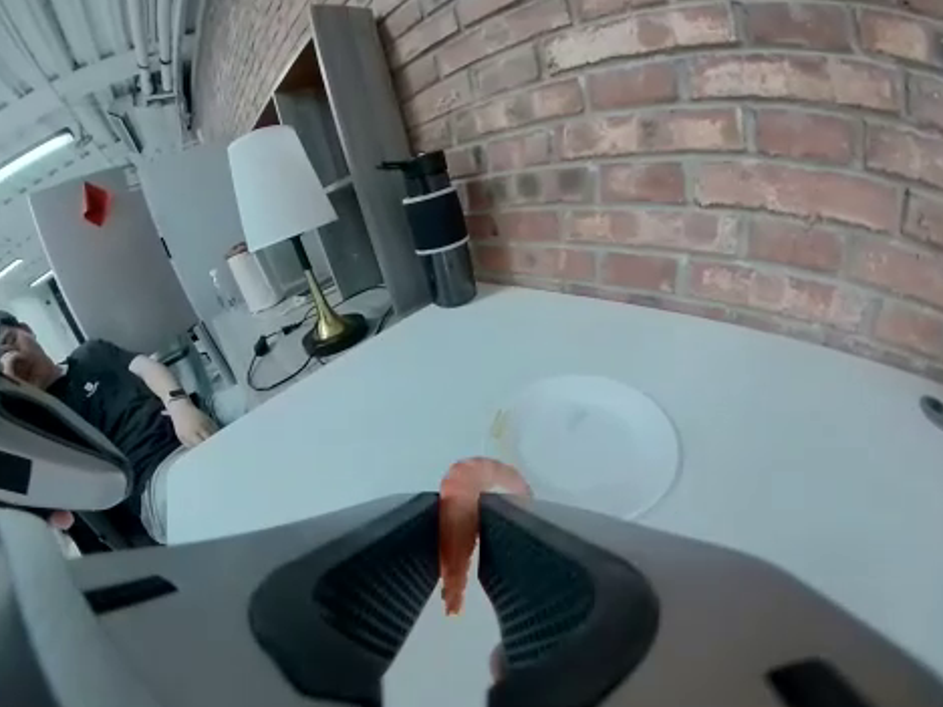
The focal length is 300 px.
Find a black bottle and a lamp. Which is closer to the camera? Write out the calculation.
Black bottle: at (434, 208), depth ~ 43.1 cm
Lamp: at (281, 198), depth ~ 39.0 cm
Depths: 39.0 < 43.1
Answer: lamp
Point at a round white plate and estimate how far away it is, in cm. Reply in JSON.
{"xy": [591, 442], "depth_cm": 22.6}
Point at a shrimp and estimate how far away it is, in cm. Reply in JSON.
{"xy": [470, 478], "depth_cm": 12.0}
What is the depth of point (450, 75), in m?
0.40
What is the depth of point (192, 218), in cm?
110.7
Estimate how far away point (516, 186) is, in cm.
43.7
